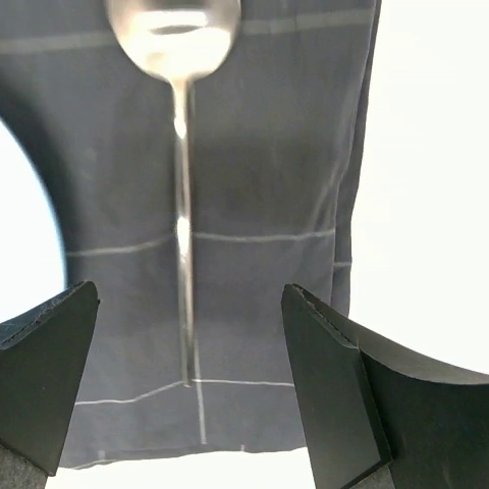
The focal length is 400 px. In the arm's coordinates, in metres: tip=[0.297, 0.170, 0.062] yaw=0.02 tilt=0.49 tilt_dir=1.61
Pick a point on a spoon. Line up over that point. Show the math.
Spoon: pixel (183, 224)
Where the gripper would land: (193, 243)
Error right in the picture ≈ -0.005 m
Error up in the picture ≈ 0.009 m
Picture right, in the arm's axes = (cos(yaw), sin(yaw)) = (cos(0.02), sin(0.02)) = (1.000, 0.020)
Picture up, in the arm's axes = (-sin(yaw), cos(yaw)) = (-0.020, 1.000)
Move = error right · picture right + error up · picture up = -0.005 · (1.000, 0.020) + 0.009 · (-0.020, 1.000) = (-0.005, 0.009) m
New position = tip + move = (0.297, 0.170) + (-0.005, 0.009) = (0.292, 0.179) m
Length of the move = √((-0.005)² + 0.009²) = 0.010 m
Lined up to begin with (within 0.02 m)? 0.010 < 0.02, so yes
